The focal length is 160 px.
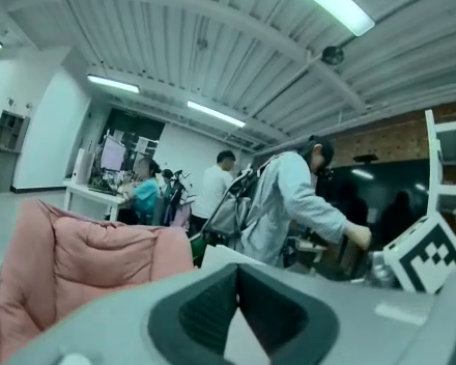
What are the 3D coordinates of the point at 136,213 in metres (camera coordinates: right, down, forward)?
(-0.968, 0.317, 1.499)

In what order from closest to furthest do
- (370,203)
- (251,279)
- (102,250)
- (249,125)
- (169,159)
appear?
1. (251,279)
2. (102,250)
3. (370,203)
4. (249,125)
5. (169,159)

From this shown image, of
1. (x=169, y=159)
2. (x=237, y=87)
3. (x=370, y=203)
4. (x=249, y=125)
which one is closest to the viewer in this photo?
(x=370, y=203)

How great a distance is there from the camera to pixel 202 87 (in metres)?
2.755

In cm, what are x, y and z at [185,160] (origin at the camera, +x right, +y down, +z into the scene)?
(-117.4, -61.4, 418.1)

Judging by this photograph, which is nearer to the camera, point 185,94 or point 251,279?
point 251,279

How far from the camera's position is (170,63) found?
2.209m

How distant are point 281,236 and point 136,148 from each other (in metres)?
4.360

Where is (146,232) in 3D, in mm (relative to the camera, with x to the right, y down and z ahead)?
(-328, 200, 571)

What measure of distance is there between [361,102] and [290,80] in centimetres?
106.0

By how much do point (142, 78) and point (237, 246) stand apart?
3596mm

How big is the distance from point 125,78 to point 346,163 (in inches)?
167.00

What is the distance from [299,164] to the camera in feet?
2.073

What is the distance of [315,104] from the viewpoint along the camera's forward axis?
225.3cm

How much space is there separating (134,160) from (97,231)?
4099mm

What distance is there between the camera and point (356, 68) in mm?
1299

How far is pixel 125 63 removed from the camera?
2.269 meters

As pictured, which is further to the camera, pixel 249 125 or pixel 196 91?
pixel 249 125

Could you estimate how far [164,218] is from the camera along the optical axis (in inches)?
60.36

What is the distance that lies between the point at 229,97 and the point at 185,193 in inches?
87.43

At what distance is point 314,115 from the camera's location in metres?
2.515

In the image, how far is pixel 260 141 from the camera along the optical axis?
4040 millimetres
